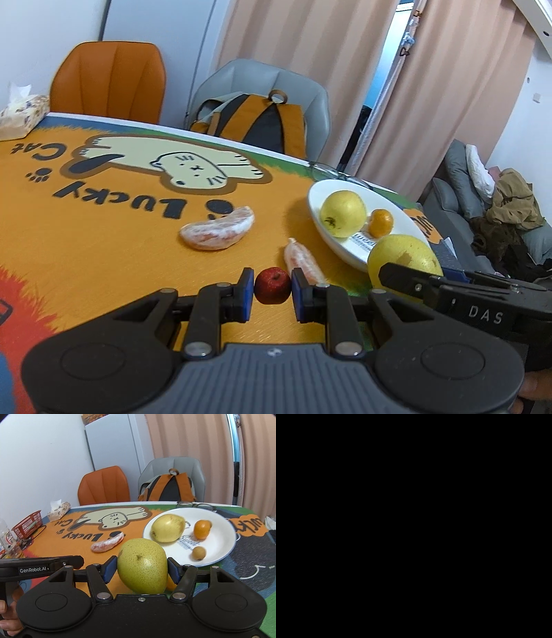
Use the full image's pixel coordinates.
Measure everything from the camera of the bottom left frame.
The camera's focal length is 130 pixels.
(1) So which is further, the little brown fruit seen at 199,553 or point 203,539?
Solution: Point 203,539.
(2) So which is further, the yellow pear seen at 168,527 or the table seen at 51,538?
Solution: The table.
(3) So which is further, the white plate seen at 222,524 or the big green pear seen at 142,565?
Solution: The white plate.
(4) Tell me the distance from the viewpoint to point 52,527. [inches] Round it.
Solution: 21 inches.
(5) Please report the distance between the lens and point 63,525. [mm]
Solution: 520 millimeters.
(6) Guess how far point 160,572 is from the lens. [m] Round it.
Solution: 0.11 meters.
